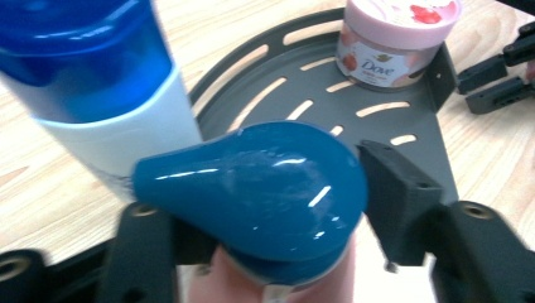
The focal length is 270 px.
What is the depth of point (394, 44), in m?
0.230
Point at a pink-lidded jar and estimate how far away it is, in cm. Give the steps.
Location: (394, 32)
Edge pixels: (337, 45), (439, 45)
Span in the image = 439 - 337 = 102 px
Actual span ~ 9.0 cm
Distance = focal length * actual span / span in the image = 270 * 9.0 / 102 = 23.8 cm
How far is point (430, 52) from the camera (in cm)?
24.2
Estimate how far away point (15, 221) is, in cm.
20.0
